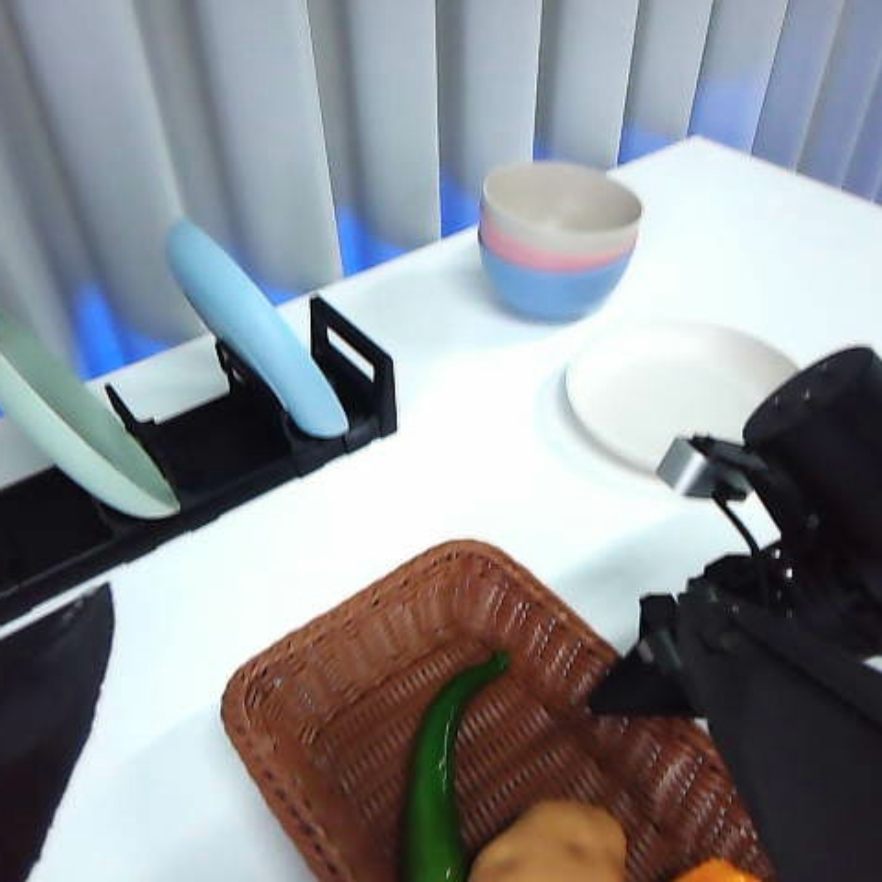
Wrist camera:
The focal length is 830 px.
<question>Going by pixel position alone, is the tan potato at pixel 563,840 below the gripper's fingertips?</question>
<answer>yes</answer>
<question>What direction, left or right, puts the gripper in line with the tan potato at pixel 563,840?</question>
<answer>right</answer>
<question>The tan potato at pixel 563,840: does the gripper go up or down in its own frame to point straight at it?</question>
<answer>down</answer>
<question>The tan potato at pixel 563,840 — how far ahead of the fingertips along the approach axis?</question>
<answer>roughly 18.1 cm</answer>
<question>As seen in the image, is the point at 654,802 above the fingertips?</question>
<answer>no</answer>
